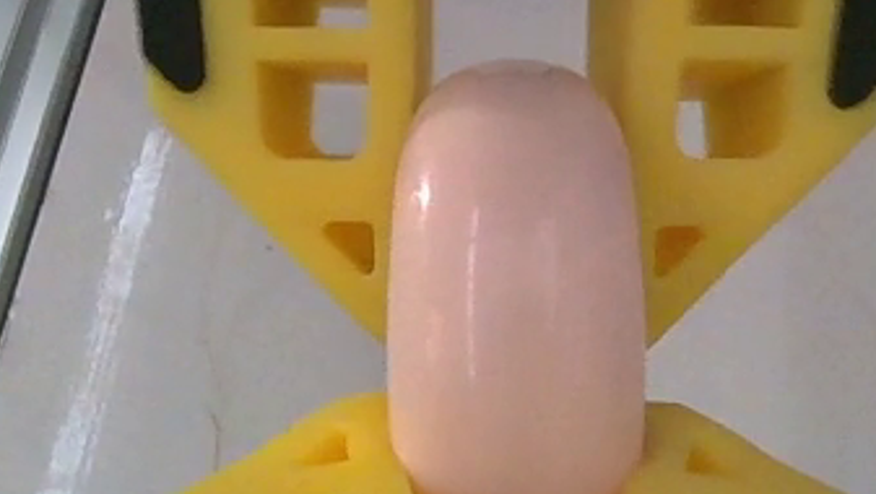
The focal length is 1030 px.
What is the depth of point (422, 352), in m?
0.074
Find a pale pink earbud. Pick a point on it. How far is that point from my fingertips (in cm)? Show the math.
Where the fingertips would meet: pixel (526, 466), depth: about 9.4 cm
Pale pink earbud: pixel (513, 224), depth: about 7.5 cm
Forward = object depth - fingertip depth = 7.5 - 9.4 = -1.9 cm
Right of the fingertips: about -0.1 cm
Down from the fingertips: about -2.5 cm
Straight-line distance = sqrt(forward^2 + right^2 + down^2) = sqrt((-1.9)^2 + (-0.1)^2 + (-2.5)^2) = 3.1 cm
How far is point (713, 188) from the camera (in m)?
0.099
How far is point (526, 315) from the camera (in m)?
0.073
